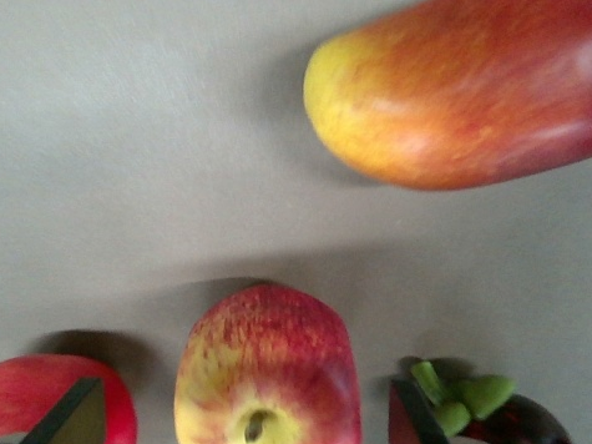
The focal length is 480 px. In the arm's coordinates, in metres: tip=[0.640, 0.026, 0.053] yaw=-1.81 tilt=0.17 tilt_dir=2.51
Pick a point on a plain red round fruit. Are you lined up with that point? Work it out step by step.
Plain red round fruit: at (10, 413)
Spot straight below the gripper: (246, 406)
Error right in the image: about -0.090 m
Error up in the image: about -0.010 m
Image right, in the arm's axes = (cos(yaw), sin(yaw)) = (cos(-1.81), sin(-1.81)) = (-0.237, -0.972)
Image up, in the arm's axes = (-sin(yaw), cos(yaw)) = (0.972, -0.237)
Move = error right * image right + error up * image up = -0.090 * (-0.237, -0.972) + (-0.010) * (0.972, -0.237) = (0.012, 0.090) m
New position = tip + move = (0.640, 0.026) + (0.012, 0.090) = (0.652, 0.116) m
Length of the move = sqrt(0.012^2 + 0.090^2) = 0.091 m
Lined up (within 0.02 m)? 0.091 >= 0.02, so no
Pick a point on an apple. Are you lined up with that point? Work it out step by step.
Apple: at (267, 392)
Spot straight below the gripper: (246, 406)
Error right in the image: about 0.007 m
Error up in the image: about 0.008 m
Image right, in the arm's axes = (cos(yaw), sin(yaw)) = (cos(-1.81), sin(-1.81)) = (-0.237, -0.972)
Image up, in the arm's axes = (-sin(yaw), cos(yaw)) = (0.972, -0.237)
Move = error right * image right + error up * image up = 0.007 * (-0.237, -0.972) + 0.008 * (0.972, -0.237) = (0.006, -0.009) m
New position = tip + move = (0.640, 0.026) + (0.006, -0.009) = (0.646, 0.017) m
Length of the move = sqrt(0.006^2 + (-0.009)^2) = 0.011 m
Lined up (within 0.02 m)? 0.011 < 0.02, so yes
